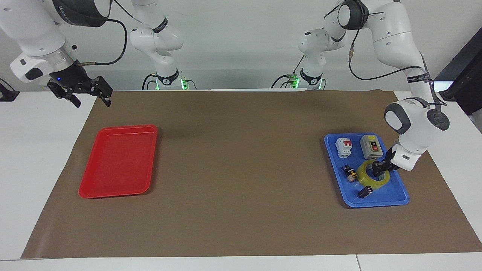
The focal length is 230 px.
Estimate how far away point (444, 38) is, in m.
1.744
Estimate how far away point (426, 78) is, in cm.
77.1
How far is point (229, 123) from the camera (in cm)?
112.0
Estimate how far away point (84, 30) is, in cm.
157.0
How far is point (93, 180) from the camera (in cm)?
92.3
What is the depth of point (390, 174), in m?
0.930
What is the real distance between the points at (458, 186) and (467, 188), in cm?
3.6
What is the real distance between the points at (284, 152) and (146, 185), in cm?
58.6
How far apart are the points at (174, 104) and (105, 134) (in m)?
0.344
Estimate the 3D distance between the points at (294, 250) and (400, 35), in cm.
77.4
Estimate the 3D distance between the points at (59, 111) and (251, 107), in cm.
94.7
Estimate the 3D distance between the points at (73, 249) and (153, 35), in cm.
91.2
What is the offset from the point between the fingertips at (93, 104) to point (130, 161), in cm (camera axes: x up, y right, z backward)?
-20.6, -1.7, -27.4
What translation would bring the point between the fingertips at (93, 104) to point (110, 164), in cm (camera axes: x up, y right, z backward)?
-21.8, -9.7, -26.6
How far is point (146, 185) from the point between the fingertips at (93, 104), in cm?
35.7
